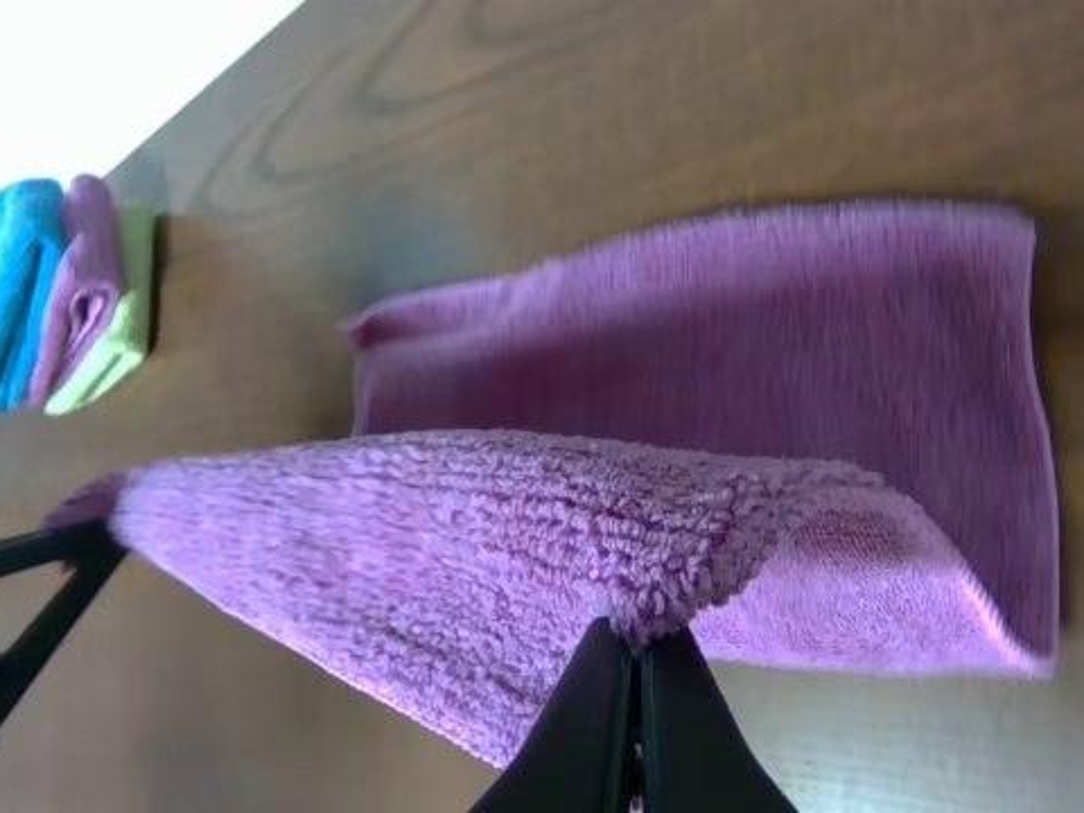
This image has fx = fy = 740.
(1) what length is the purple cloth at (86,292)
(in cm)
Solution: Around 14.3 cm
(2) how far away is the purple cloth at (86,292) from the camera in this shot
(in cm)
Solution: Around 50.0 cm
